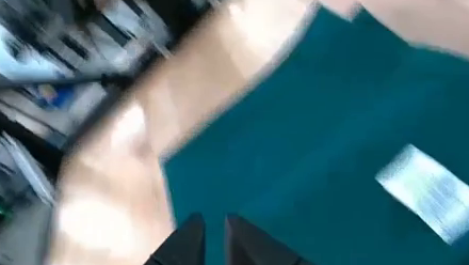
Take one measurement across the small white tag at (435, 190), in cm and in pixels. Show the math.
Real size ~ 2.7 cm
Edges: (416, 213), (451, 173)
Apparent size = sqrt((451 - 416)**2 + (213 - 173)**2) = 53 px
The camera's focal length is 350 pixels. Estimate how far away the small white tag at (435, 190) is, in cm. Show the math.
Distance from the camera = focal length * real size / apparent size = 350 * 2.7 / 53 = 17.8 cm
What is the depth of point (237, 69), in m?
0.389
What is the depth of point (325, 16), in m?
0.320
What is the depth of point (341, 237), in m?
0.202
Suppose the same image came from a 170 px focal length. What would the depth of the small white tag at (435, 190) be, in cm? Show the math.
Distance from the camera = focal length * real size / apparent size = 170 * 2.7 / 53 = 8.7 cm
